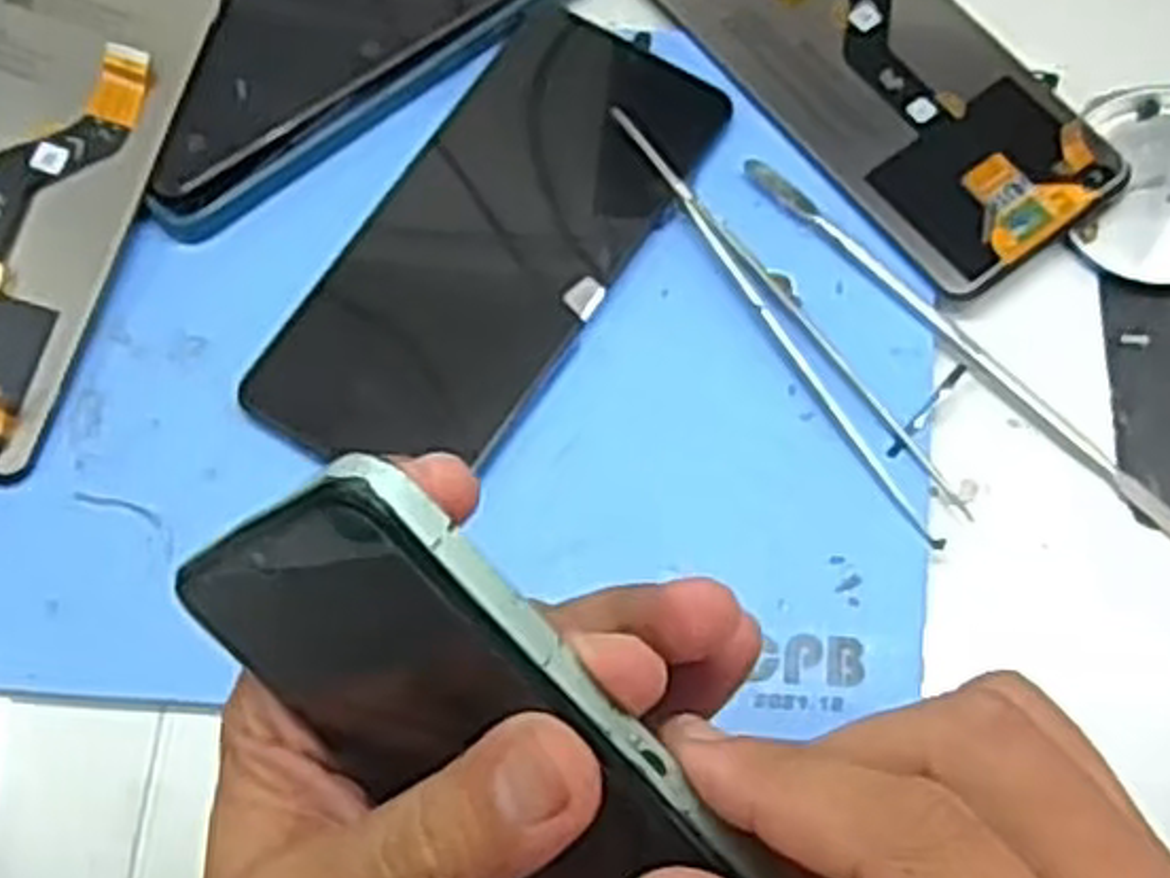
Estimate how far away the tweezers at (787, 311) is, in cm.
39.2
